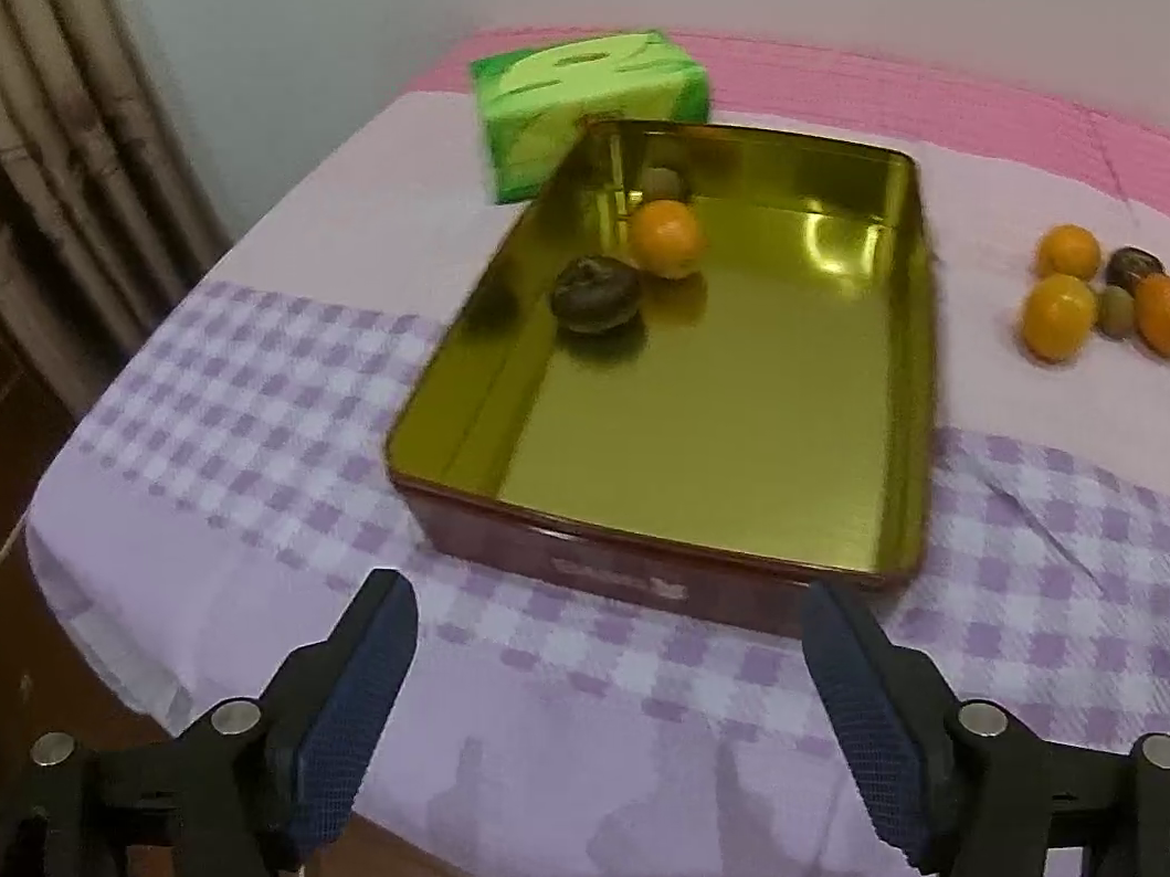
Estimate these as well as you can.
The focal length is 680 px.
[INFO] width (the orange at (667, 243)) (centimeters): 3.7
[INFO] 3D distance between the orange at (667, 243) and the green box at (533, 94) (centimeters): 12.9
